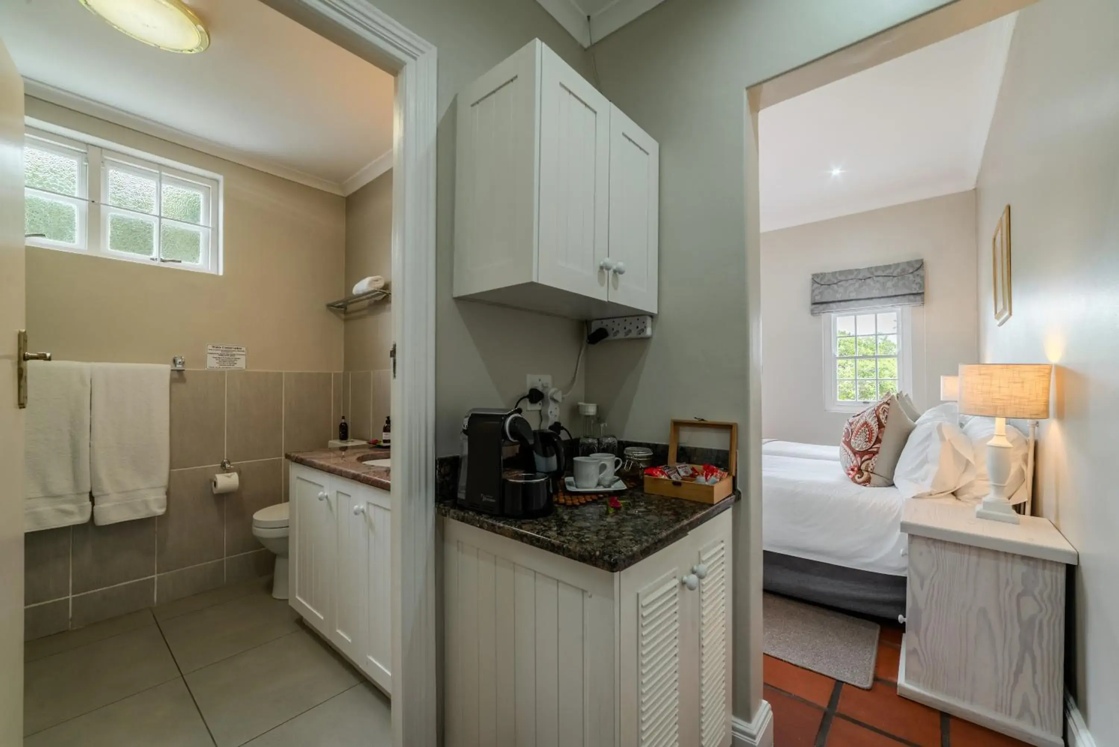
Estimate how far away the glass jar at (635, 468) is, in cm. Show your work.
Edge pixels: (636, 446), (636, 485)
True size ≈ 13.9 cm
Apparent size = 485 − 446 = 39 px
Focal length ≈ 440 px
Distance = focal length × true size / apparent size = 440 × 13.9 / 39 = 156.8 cm
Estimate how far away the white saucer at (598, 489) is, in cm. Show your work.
Edge pixels: (564, 484), (626, 485)
True size ≈ 18.9 cm
Apparent size = √((626 − 564)² + (485 − 484)²) = 62 px
Distance = focal length × true size / apparent size = 440 × 18.9 / 62 = 134.1 cm
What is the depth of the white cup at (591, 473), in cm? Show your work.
Edge pixels: (573, 468), (609, 468)
True size ≈ 10.8 cm
Apparent size = 609 − 573 = 36 px
Distance = focal length × true size / apparent size = 440 × 10.8 / 36 = 132.0 cm
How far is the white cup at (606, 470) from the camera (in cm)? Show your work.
Edge pixels: (605, 453), (605, 487)
True size ≈ 10.7 cm
Apparent size = 487 − 453 = 34 px
Distance = focal length × true size / apparent size = 440 × 10.7 / 34 = 138.5 cm
